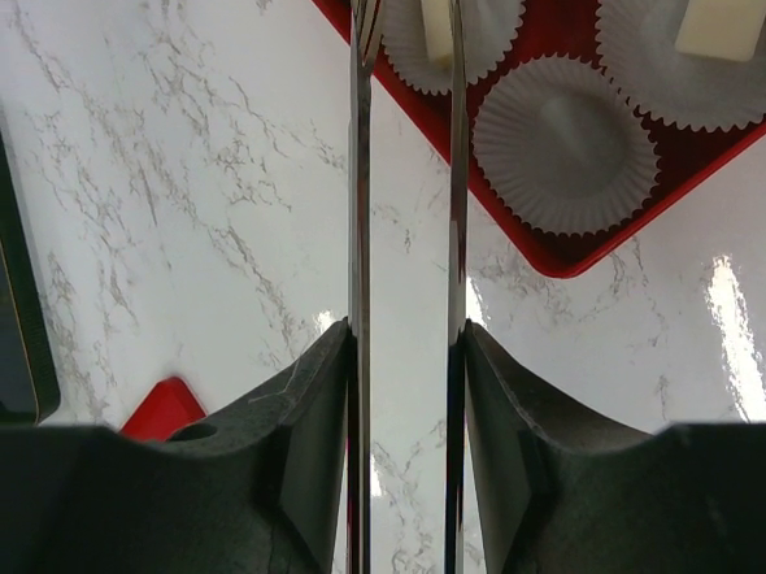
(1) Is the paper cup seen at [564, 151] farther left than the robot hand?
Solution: no
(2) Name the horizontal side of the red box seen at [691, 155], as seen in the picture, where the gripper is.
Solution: left
